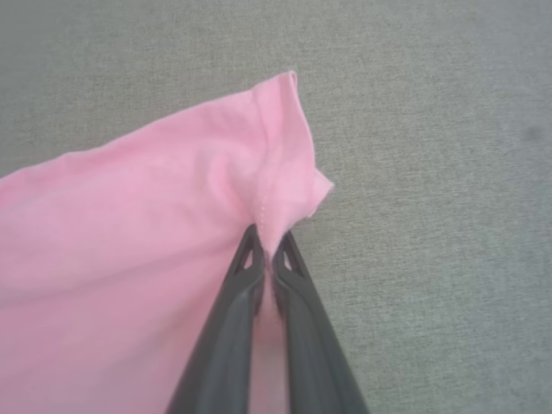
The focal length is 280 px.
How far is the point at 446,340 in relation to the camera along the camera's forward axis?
5.70 inches

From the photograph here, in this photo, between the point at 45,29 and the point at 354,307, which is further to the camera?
the point at 45,29

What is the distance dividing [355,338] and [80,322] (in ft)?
0.449

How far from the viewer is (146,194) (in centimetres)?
14.5

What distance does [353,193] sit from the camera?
160mm

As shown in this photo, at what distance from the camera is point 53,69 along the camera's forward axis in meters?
0.182

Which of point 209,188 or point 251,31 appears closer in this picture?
point 209,188

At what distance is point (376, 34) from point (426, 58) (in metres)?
0.036

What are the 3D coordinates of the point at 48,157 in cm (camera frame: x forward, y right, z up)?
(16.1, -13.8, 3.0)

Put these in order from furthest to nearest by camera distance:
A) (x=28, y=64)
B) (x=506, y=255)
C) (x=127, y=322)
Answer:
(x=28, y=64) > (x=506, y=255) > (x=127, y=322)

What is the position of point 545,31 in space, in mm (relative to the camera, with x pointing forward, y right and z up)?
(205, 194, 126)

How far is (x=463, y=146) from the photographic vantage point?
0.172 metres

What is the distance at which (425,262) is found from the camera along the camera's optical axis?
0.153 meters

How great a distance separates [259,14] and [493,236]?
0.666ft

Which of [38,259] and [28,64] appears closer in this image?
[38,259]

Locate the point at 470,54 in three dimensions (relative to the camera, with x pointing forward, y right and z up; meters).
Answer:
(0.193, 0.129, 0.102)

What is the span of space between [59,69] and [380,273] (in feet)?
0.796

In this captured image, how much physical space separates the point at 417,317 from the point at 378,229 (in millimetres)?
47

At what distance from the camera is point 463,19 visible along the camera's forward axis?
0.203 meters

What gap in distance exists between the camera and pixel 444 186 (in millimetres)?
164

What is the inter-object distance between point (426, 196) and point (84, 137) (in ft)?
0.667

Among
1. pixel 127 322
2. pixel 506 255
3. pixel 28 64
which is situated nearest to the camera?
pixel 127 322

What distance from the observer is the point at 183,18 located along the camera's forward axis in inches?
7.77
